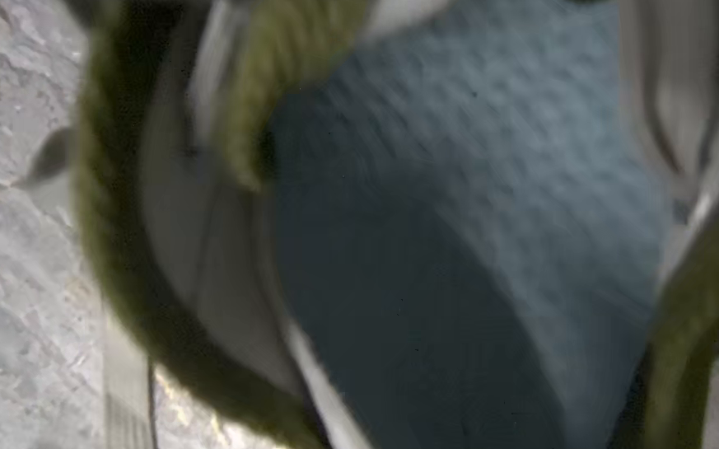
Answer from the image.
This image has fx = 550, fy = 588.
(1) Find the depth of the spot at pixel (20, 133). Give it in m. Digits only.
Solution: 0.179
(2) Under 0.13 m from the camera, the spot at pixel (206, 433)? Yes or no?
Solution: No.
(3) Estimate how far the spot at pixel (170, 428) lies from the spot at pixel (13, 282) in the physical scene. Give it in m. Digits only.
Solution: 0.057
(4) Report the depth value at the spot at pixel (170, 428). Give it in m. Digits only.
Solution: 0.171
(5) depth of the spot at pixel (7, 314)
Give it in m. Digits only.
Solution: 0.181
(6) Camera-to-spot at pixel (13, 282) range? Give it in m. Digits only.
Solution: 0.181
